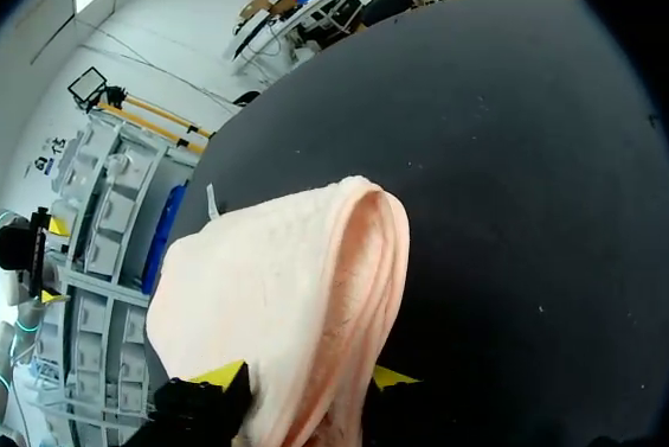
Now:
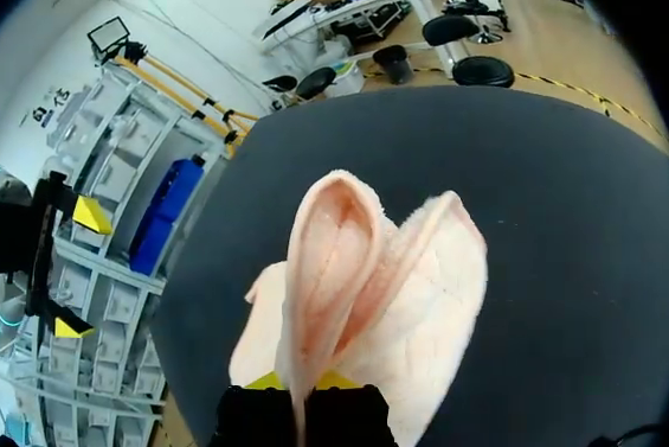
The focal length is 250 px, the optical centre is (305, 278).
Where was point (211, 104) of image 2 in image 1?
[195, 131]
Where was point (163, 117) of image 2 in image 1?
[154, 150]
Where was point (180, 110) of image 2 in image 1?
[165, 141]
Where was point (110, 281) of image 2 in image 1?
[126, 306]
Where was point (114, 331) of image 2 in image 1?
[134, 352]
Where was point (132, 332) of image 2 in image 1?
hidden
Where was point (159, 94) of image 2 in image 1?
[143, 130]
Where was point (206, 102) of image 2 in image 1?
[190, 129]
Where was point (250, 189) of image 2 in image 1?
[191, 199]
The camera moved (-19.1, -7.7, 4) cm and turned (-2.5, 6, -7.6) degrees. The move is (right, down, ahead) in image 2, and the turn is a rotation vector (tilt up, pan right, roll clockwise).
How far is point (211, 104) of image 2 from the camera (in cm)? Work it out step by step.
In image 1: (195, 131)
Lens distortion: too large to triangulate
Estimated depth ≈ 142.9 cm
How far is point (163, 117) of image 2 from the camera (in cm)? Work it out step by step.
In image 1: (154, 150)
Lens distortion: too large to triangulate
Estimated depth ≈ 123.7 cm
